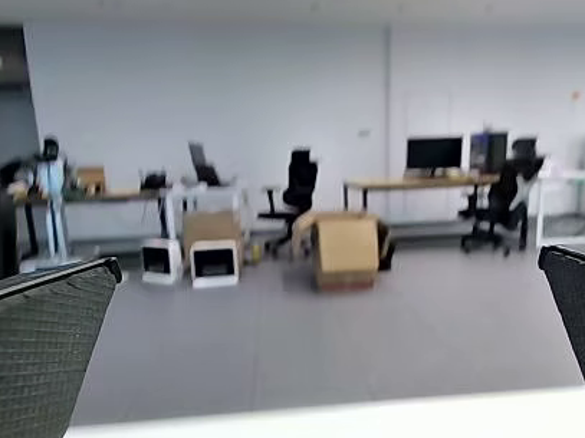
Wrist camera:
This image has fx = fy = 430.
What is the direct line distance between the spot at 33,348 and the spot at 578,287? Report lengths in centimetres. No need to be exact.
10 centimeters
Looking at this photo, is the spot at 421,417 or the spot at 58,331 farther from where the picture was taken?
the spot at 421,417
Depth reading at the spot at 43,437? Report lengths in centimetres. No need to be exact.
7 centimeters
